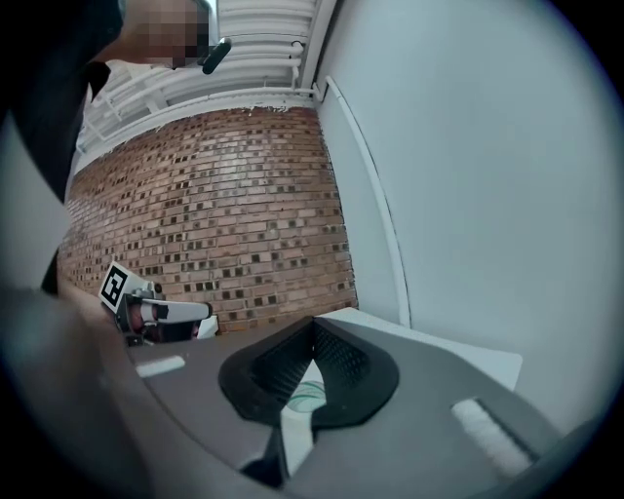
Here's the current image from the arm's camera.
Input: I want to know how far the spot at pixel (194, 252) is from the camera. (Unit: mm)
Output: approximately 711 mm
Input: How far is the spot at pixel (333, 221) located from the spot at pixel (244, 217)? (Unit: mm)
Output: approximately 550 mm
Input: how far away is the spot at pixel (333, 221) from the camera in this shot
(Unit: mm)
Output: approximately 934 mm
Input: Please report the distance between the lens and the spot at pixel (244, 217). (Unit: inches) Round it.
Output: approximately 32 in
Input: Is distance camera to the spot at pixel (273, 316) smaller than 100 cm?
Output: yes
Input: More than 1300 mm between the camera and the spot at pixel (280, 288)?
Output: no
